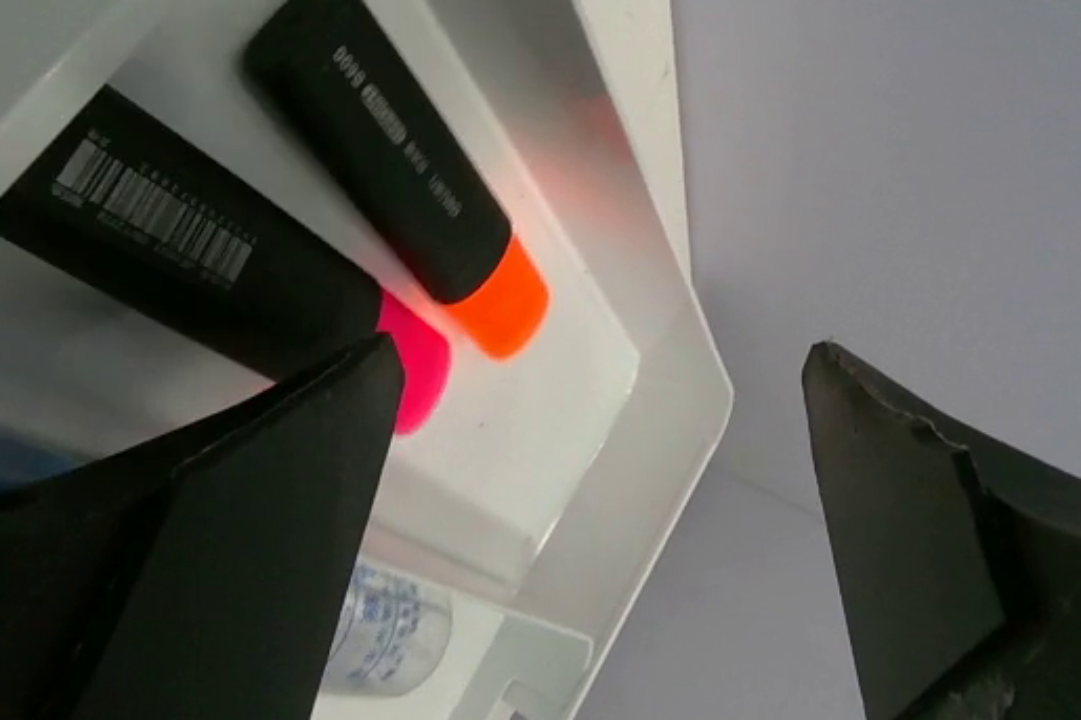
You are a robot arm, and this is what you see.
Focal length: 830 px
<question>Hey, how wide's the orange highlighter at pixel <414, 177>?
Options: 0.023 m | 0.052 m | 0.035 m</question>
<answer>0.023 m</answer>
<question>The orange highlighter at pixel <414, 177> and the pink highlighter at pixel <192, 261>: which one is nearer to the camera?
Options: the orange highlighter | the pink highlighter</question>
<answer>the pink highlighter</answer>
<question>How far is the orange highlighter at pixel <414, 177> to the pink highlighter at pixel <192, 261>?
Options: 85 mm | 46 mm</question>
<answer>46 mm</answer>
